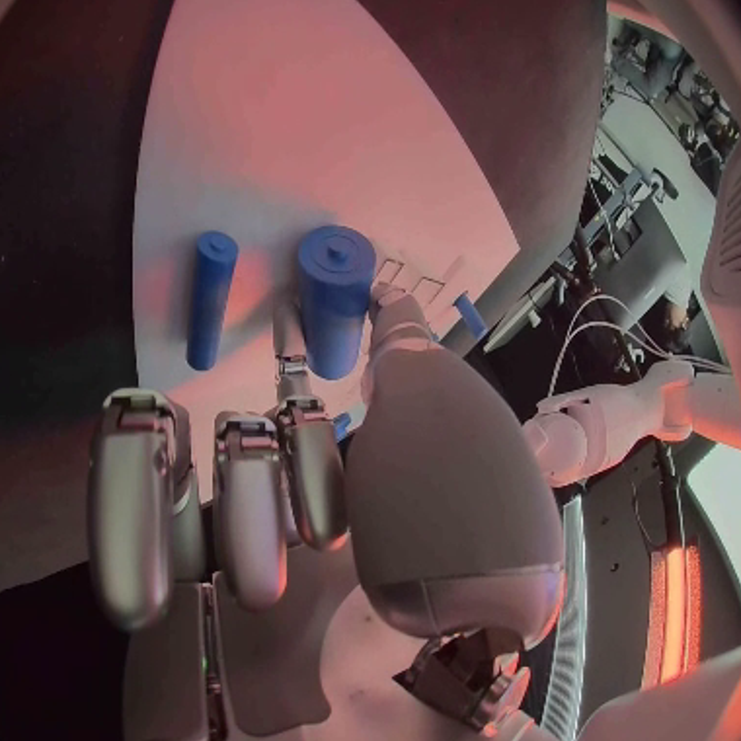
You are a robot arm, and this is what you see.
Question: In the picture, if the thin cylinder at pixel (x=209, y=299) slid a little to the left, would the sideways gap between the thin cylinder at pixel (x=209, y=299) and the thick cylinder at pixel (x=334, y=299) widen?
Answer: Yes

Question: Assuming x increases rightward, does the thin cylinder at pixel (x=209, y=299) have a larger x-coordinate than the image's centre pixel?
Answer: No

